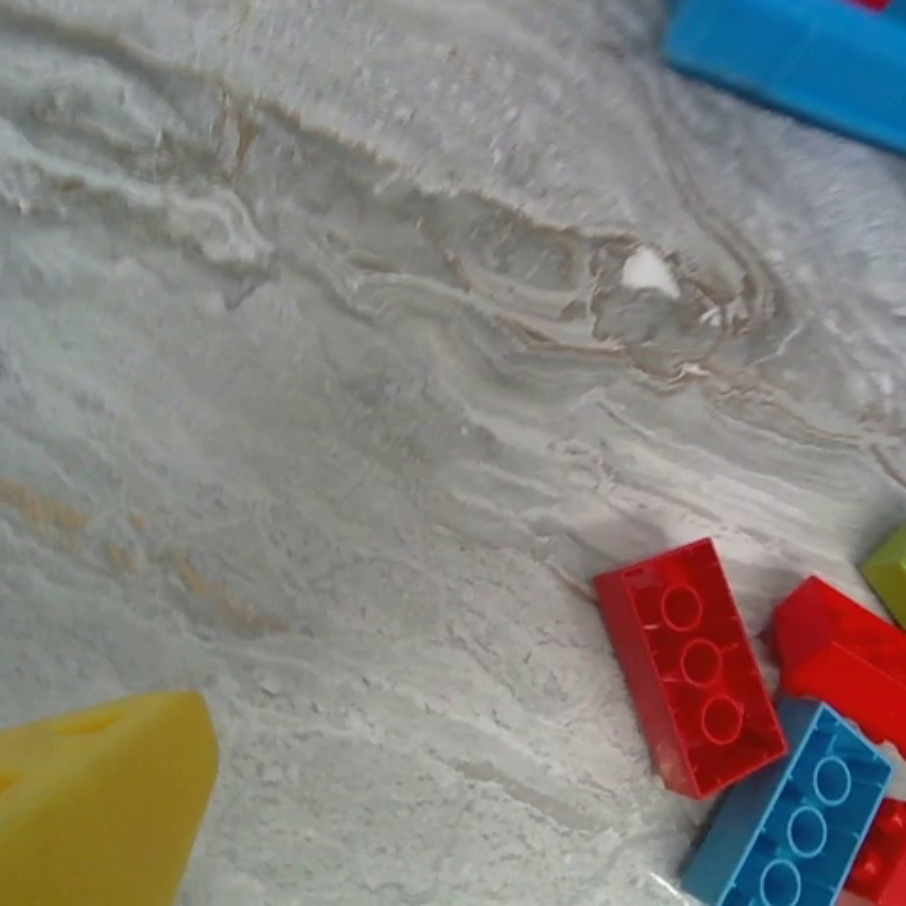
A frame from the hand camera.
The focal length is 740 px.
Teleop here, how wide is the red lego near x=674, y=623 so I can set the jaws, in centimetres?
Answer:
Something like 3.6 cm.
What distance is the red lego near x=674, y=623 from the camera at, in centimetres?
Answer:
20.8 cm, roughly.
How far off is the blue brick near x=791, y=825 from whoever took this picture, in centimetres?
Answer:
It's roughly 20.9 cm from the lens.
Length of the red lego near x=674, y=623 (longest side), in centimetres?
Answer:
About 6.3 cm.
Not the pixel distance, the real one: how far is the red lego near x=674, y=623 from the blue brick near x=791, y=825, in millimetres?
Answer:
My estimate is 67 mm.
